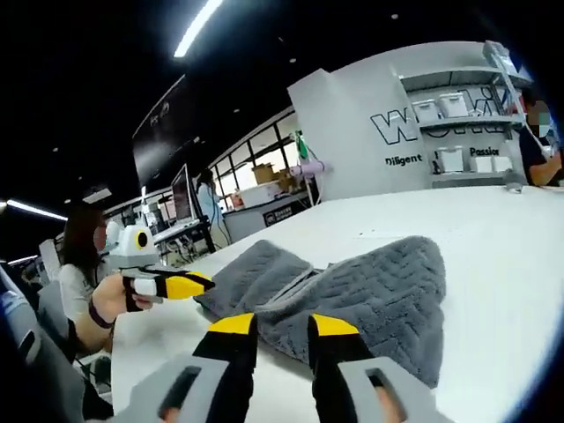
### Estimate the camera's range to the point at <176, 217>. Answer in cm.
Approximately 93.1 centimeters.

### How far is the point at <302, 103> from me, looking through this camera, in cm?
Somewhere near 248.6 centimeters.

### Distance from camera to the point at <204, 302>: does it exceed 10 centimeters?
yes

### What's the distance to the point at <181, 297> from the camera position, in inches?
Somewhere near 8.2 inches.

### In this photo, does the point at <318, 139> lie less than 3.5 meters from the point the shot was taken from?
yes

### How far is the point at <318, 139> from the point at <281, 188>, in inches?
Straight line: 38.1 inches.

